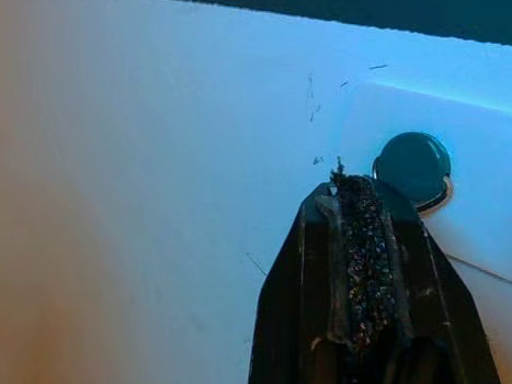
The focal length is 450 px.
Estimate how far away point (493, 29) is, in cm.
11.0
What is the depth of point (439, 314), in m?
0.070
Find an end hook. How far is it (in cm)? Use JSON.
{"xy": [414, 172], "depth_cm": 11.4}
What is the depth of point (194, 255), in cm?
16.7
